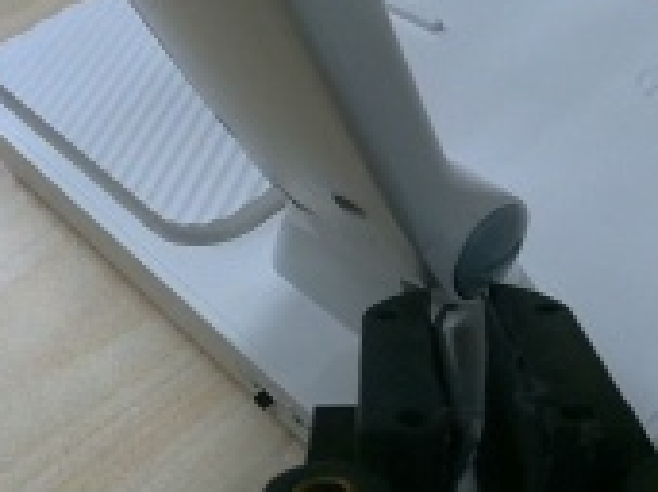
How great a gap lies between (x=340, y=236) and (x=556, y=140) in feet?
0.212

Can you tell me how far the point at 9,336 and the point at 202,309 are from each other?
4.9 cm

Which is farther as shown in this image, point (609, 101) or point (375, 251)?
point (609, 101)

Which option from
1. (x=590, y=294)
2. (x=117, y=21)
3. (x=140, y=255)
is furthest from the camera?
(x=117, y=21)

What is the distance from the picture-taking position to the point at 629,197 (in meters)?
0.139

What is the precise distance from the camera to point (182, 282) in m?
0.141

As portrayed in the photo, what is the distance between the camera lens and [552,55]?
0.559ft

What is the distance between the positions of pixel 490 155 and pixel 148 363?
0.238ft

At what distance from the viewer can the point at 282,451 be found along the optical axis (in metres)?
0.135

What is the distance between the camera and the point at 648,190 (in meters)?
0.139

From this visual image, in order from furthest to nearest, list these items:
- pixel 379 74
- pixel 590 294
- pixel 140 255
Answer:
1. pixel 140 255
2. pixel 590 294
3. pixel 379 74

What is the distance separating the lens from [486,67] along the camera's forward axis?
17.1 cm

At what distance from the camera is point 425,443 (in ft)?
0.210

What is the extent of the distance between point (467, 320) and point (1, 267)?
0.119m

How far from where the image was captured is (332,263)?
0.399 feet

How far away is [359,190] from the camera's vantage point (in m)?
0.081

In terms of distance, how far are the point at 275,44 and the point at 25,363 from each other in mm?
113

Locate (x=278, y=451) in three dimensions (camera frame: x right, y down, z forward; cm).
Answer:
(-0.8, 3.3, 13.5)

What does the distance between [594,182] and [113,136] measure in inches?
3.57

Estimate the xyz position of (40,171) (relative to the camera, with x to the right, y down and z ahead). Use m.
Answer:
(-0.055, -0.014, 0.168)

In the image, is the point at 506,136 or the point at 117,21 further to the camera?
the point at 117,21

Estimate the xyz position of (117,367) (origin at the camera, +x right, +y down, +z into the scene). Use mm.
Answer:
(-38, 22, 154)
